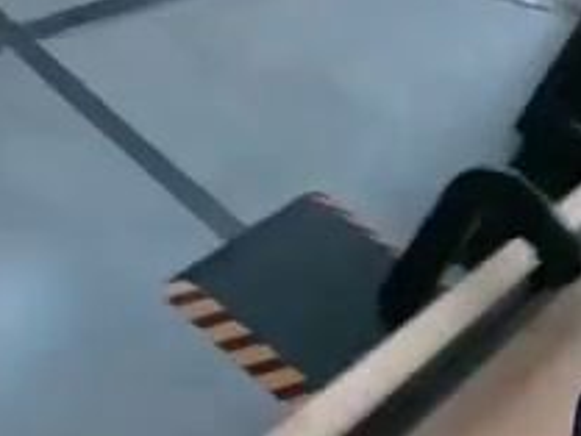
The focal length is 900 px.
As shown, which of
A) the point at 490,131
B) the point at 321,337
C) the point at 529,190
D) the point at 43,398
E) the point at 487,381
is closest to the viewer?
the point at 487,381

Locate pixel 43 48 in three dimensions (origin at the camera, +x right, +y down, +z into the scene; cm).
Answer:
(-57.8, -39.4, 207.4)

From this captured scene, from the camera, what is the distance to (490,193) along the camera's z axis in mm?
588

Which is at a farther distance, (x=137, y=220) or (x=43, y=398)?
(x=137, y=220)

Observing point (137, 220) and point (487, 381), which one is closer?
point (487, 381)

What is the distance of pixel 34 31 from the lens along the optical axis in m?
2.11

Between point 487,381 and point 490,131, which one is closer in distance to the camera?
point 487,381

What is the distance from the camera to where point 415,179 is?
2161mm

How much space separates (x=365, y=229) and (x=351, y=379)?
144.6 cm

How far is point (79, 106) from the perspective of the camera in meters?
1.96

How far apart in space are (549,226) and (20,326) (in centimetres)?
110.4

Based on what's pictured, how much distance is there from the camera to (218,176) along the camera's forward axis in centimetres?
194.3

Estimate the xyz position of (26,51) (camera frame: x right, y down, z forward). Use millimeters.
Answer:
(-612, -385, 2052)

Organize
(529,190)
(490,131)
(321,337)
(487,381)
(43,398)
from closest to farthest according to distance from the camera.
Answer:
1. (487,381)
2. (529,190)
3. (43,398)
4. (321,337)
5. (490,131)

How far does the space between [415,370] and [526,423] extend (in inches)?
2.75

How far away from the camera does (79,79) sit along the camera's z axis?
2.04m

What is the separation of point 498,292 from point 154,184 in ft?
4.48

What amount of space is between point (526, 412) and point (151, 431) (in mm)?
998

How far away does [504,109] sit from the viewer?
2.52m

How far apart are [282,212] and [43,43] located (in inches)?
28.37

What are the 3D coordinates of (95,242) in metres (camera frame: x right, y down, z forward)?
(-0.369, 0.048, 1.674)

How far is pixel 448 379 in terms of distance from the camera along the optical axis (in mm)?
498

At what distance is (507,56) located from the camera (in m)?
2.75
